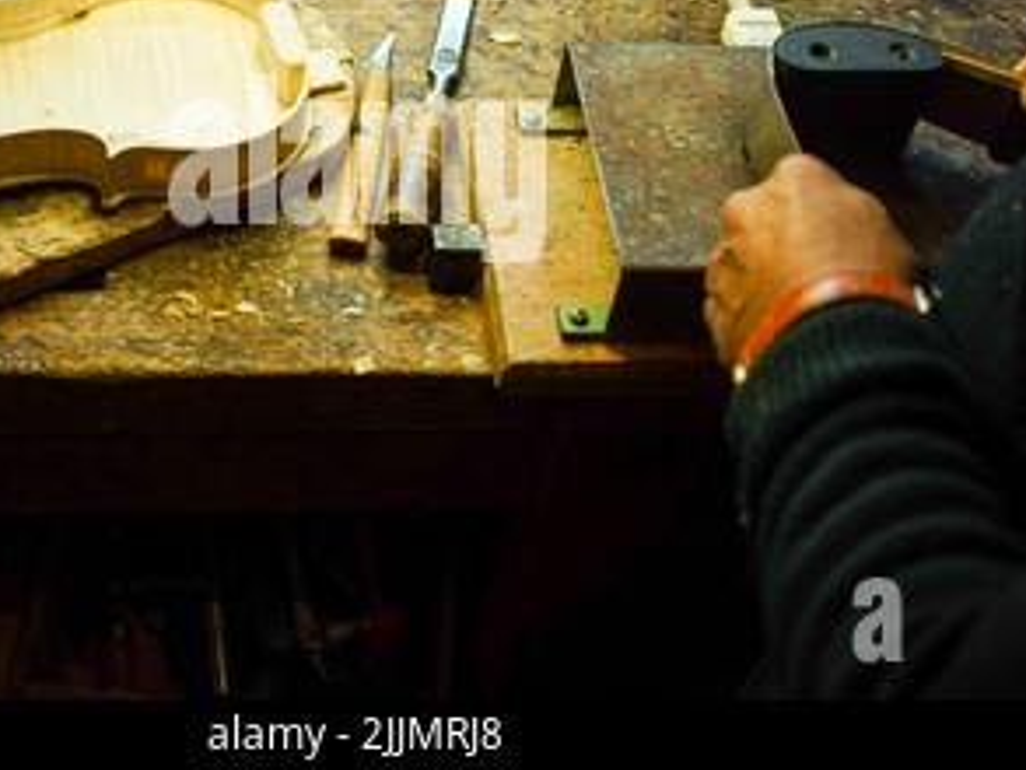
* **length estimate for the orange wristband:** 3 inches
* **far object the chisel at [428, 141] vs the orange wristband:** The chisel
